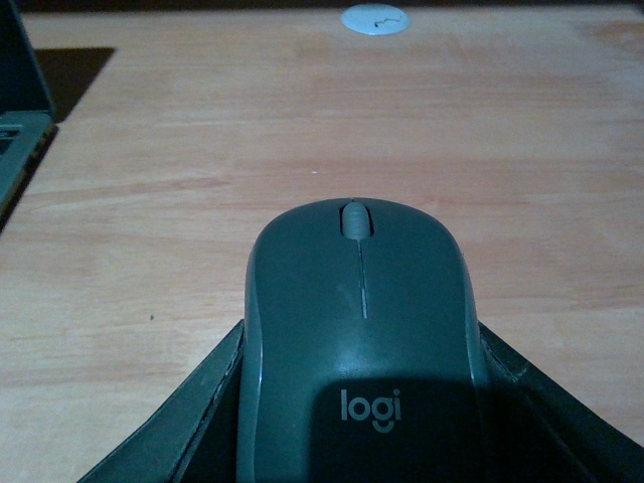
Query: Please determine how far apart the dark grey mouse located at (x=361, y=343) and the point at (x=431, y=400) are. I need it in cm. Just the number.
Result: 1.6
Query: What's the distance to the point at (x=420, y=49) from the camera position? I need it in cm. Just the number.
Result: 34.8
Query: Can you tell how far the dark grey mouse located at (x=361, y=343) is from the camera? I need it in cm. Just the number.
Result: 7.7
